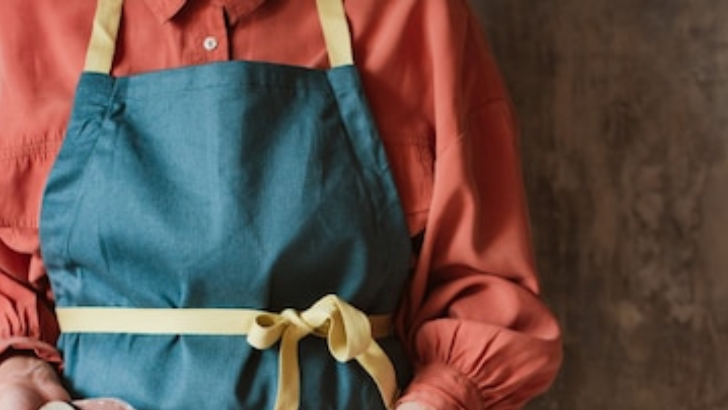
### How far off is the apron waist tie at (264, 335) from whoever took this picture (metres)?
1.51 m

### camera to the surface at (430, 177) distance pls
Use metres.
1.59 m

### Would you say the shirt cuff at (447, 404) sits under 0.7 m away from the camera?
no

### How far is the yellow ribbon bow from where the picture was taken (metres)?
1.52 m

